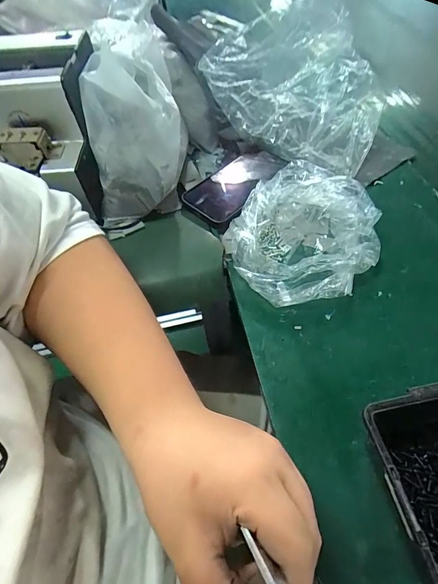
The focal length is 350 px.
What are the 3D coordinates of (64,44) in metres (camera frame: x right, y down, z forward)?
(-0.177, -0.285, 0.398)

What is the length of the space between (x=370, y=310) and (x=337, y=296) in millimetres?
35

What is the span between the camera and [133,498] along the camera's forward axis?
11.32 inches

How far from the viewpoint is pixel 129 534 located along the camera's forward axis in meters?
0.267

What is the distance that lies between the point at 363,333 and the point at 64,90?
0.394 m

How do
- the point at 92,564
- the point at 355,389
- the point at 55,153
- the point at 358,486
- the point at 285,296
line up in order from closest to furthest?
1. the point at 92,564
2. the point at 358,486
3. the point at 355,389
4. the point at 285,296
5. the point at 55,153

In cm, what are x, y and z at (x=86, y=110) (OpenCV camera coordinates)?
(-14.1, -19.5, 37.0)

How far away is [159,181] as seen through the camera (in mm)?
406

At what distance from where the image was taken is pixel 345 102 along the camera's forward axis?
1.688 feet

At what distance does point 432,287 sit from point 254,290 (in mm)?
184

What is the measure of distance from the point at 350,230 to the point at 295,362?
0.158 metres

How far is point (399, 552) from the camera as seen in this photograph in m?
0.233

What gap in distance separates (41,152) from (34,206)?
13.7cm

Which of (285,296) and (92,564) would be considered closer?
(92,564)

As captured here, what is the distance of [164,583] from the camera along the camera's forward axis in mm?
276

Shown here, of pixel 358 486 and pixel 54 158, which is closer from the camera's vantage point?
pixel 358 486

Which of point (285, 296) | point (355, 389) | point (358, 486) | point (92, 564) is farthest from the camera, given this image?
point (285, 296)

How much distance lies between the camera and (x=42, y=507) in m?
0.217

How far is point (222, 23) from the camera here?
0.826 m

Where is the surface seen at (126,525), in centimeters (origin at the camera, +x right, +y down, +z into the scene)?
(-7.2, 18.1, 27.0)

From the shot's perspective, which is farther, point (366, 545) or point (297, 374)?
point (297, 374)

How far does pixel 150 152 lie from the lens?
1.313 feet

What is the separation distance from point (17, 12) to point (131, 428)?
0.596 metres
